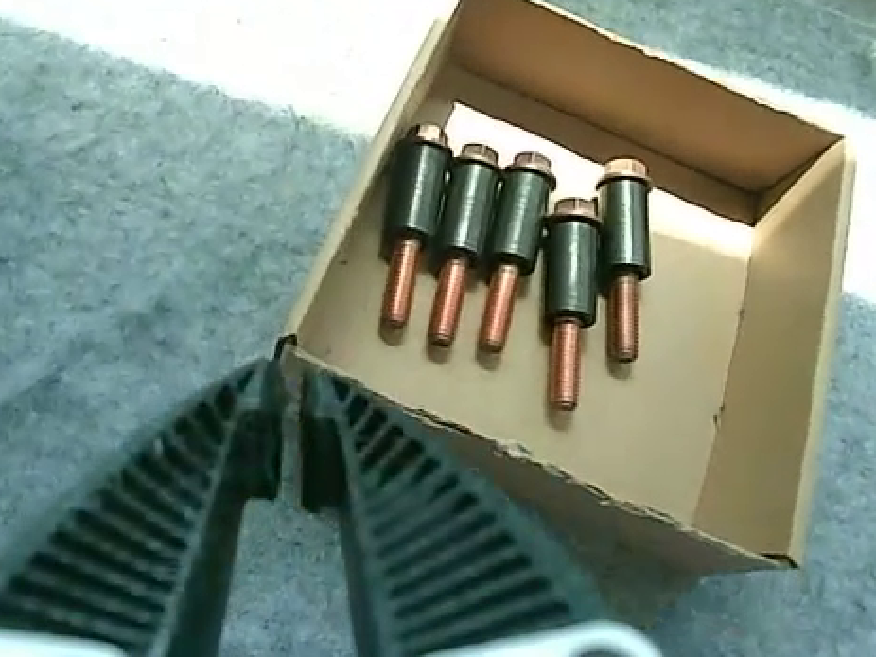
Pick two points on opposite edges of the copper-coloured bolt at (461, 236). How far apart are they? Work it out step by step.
True size: about 7.4 cm
Endpoints: (437, 345), (482, 144)
Size in the image = sqrt((482 - 437)^2 + (345 - 144)^2) = 206 px
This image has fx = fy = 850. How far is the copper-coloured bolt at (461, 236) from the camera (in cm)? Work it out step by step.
Distance = focal length * true size / size in the image = 850 * 7.4 / 206 = 30.5 cm
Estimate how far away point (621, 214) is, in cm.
30.4
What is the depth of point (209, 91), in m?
0.321
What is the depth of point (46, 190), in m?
0.293
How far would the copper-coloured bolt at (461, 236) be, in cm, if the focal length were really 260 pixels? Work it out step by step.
Distance = focal length * true size / size in the image = 260 * 7.4 / 206 = 9.3 cm
